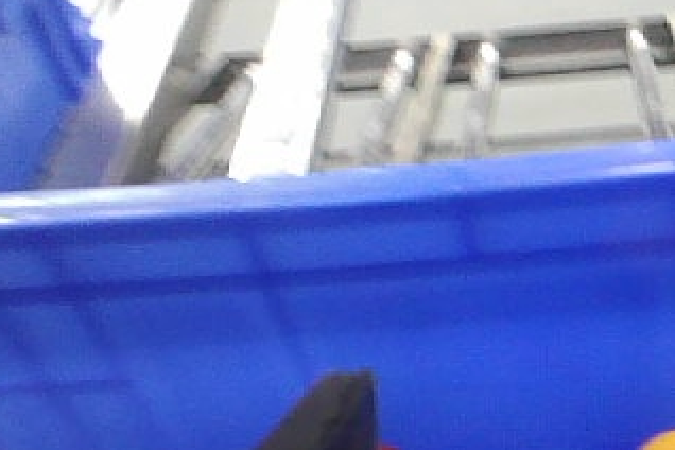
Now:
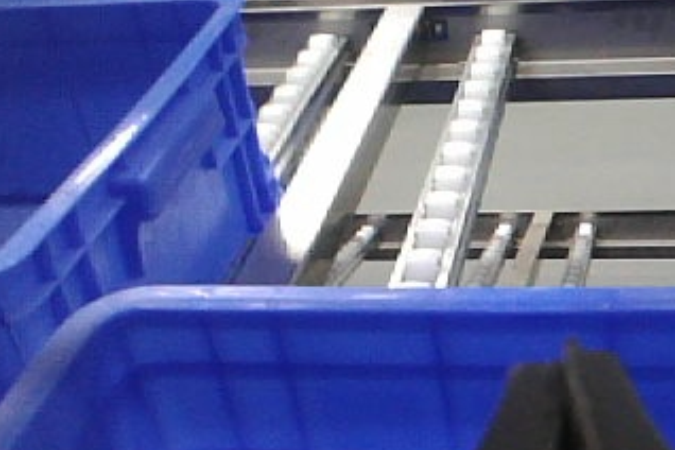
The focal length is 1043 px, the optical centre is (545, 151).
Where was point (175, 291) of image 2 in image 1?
out of view
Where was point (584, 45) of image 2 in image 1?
out of view
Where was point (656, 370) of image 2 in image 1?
[528, 254]
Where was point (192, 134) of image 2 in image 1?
out of view
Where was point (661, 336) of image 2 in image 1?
[529, 216]
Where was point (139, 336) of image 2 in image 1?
out of view
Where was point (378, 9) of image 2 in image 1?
out of view
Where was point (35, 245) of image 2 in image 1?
out of view
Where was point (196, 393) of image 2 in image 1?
out of view
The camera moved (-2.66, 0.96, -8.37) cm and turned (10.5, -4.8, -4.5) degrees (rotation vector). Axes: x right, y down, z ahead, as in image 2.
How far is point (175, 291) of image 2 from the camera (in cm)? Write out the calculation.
Match in image 1: out of view, so can't triangulate
Estimated depth: about 42.8 cm
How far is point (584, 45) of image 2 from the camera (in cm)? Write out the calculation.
Match in image 1: out of view, so can't triangulate
Estimated depth: about 108.8 cm
